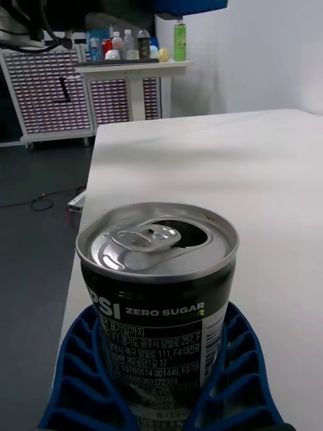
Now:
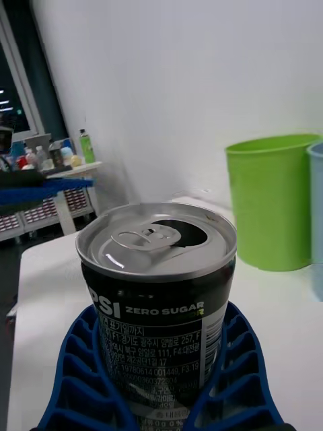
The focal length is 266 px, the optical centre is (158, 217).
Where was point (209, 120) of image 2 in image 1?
out of view
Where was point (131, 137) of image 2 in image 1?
[239, 28]
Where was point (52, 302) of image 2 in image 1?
[129, 169]
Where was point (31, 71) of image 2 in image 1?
out of view
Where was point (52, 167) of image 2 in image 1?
[137, 58]
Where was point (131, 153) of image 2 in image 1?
[232, 53]
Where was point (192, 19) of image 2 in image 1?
out of view
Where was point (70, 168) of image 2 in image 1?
[157, 60]
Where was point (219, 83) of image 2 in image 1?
out of view
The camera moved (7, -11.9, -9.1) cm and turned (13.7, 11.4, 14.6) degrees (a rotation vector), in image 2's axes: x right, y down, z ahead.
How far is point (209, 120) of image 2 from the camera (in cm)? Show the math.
Same point in image 1: out of view, so can't triangulate
Depth ≈ 75.1 cm
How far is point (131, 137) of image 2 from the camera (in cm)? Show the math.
Same point in image 1: (239, 28)
Lens distortion: too large to triangulate
Depth ≈ 136.4 cm
